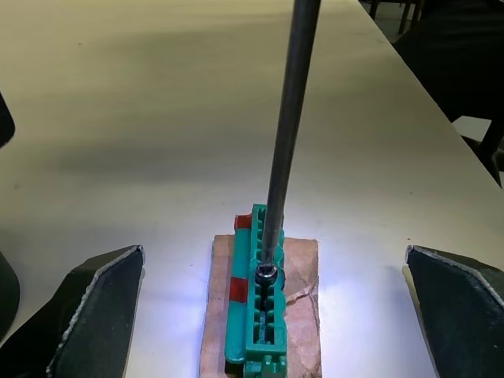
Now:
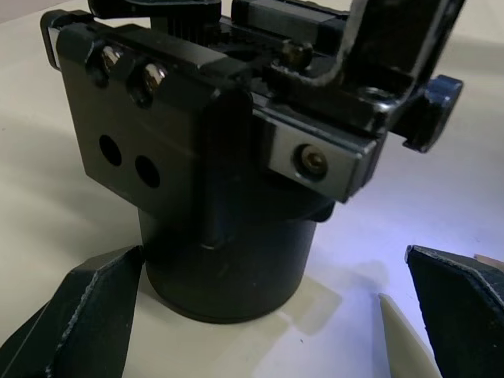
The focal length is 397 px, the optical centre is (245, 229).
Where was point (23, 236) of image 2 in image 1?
out of view
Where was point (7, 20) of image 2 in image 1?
out of view
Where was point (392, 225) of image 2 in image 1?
[161, 222]
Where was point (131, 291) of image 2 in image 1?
on the gripper
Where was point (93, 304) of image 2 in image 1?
on the gripper
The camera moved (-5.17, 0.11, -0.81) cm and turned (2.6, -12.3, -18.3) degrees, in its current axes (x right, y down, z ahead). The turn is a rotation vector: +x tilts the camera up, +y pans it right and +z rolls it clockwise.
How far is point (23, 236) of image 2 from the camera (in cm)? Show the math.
Same point in image 1: out of view, so can't triangulate
Depth by eye ≈ 12.5 cm
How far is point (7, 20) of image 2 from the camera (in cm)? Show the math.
Same point in image 1: out of view, so can't triangulate
Depth by eye ≈ 28.2 cm
